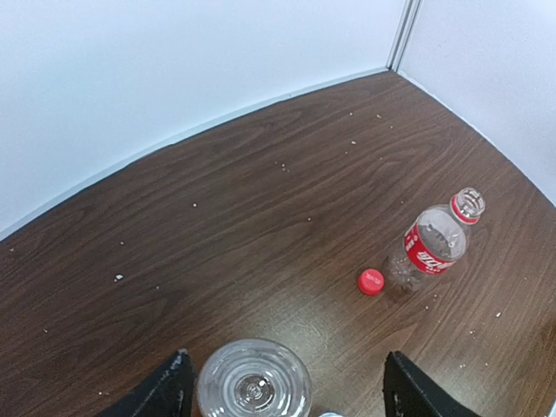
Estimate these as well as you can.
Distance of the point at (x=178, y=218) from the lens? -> about 0.366 m
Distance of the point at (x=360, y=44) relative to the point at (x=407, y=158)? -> about 0.315 m
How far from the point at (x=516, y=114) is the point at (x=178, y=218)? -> about 0.718 m
